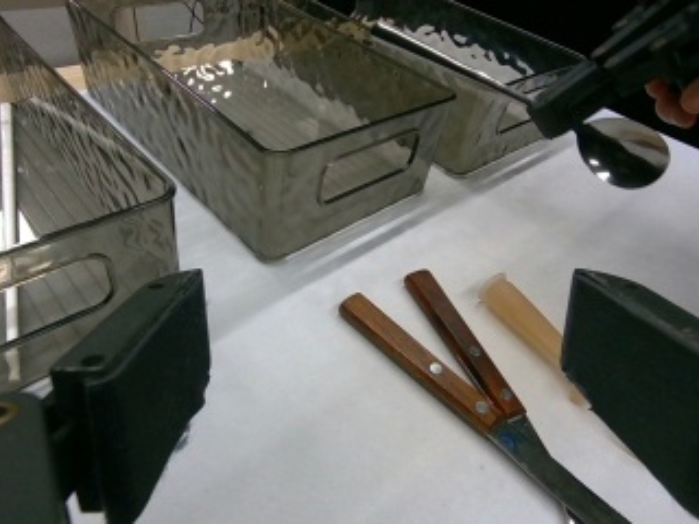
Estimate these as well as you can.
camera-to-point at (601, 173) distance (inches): 10.6
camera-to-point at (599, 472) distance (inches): 8.5
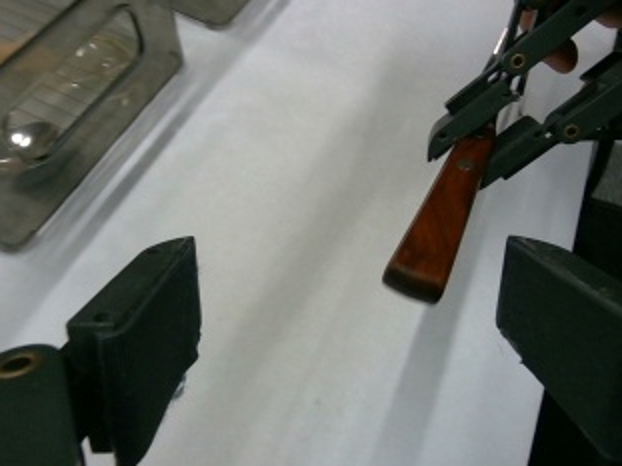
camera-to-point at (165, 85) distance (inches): 10.1
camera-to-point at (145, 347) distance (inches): 2.9
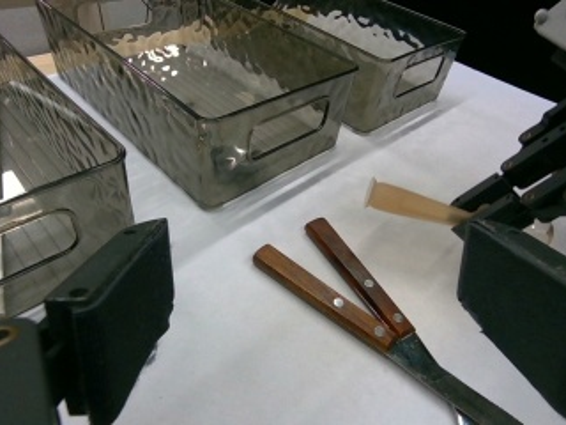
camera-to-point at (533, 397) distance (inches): 8.1
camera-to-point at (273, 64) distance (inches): 14.8
